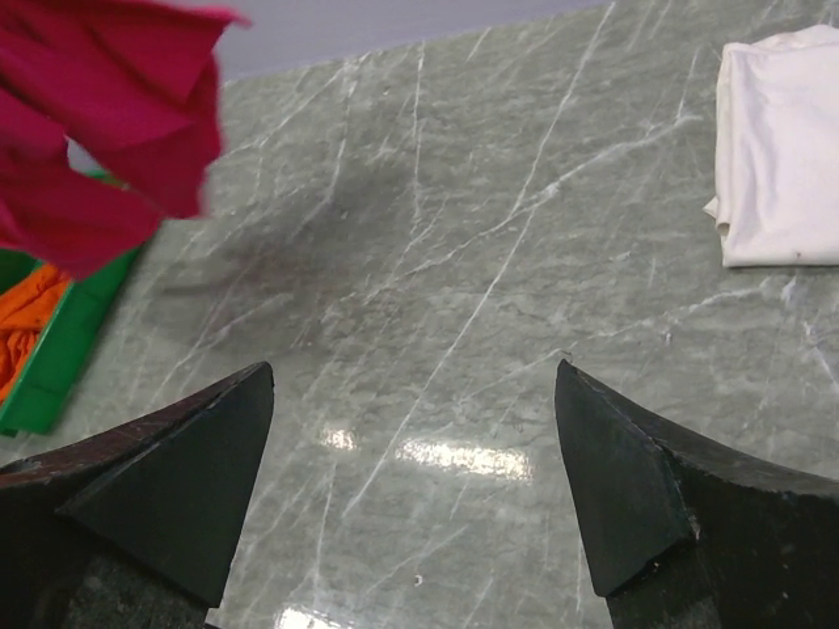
If I'm looking through this camera, how far away is the crimson cloth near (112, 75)?
=> About 14.6 in
Is the gripper currently to the right of the crimson cloth, so that it must move left? (yes/no)
=> Yes
